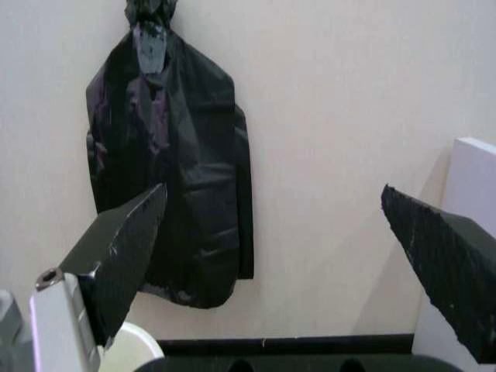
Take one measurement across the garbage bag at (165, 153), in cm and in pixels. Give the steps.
Physical size ≈ 29.8 cm
Opposite edges: (88, 158), (248, 149)
Apparent size = sqrt((248 - 88)^2 + (158 - 149)^2) = 160 px
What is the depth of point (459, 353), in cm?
45.5
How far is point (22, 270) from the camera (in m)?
0.57
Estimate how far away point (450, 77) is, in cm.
43.6
